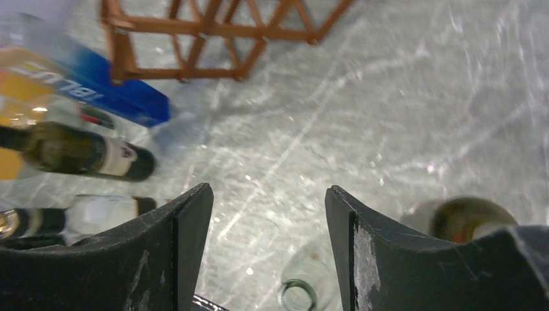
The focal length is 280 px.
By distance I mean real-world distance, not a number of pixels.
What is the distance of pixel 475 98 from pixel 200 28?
16.92 inches

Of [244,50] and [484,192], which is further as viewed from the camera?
[244,50]

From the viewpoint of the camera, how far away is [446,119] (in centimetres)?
44.0

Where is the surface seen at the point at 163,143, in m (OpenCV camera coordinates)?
(-0.237, -0.022, 0.571)

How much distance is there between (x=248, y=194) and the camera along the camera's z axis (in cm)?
50.2

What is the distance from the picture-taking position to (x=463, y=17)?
463mm

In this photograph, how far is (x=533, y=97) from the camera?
41.4 cm

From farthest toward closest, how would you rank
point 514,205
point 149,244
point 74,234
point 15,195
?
point 15,195
point 514,205
point 74,234
point 149,244

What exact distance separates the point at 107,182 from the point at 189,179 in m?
0.20

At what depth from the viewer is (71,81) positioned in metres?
0.39

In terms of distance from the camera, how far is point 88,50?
1.357ft

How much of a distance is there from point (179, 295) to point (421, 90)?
0.47m

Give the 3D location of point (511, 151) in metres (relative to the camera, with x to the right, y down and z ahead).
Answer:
(0.341, -0.004, 0.409)

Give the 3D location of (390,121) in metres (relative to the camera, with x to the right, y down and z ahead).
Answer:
(0.183, -0.054, 0.462)

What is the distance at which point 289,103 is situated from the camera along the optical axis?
1.689ft

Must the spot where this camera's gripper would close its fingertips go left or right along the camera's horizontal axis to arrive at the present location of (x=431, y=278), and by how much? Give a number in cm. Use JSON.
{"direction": "right", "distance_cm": 3.3}

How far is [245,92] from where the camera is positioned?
0.54 m

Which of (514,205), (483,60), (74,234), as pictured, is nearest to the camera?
(74,234)

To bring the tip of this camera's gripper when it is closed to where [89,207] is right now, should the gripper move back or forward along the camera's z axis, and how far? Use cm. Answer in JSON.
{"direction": "forward", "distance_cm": 18.5}

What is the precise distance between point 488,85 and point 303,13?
33.6 cm

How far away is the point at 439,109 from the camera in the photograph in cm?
44.5

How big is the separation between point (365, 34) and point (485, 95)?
219 millimetres

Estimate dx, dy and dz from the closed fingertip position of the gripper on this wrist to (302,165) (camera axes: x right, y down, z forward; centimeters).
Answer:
(4.6, 0.1, 33.7)

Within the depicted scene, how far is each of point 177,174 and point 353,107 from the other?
354 mm

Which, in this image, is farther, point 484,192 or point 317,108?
point 317,108

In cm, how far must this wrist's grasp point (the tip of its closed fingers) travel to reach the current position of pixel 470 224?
18.0

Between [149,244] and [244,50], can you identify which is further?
[244,50]
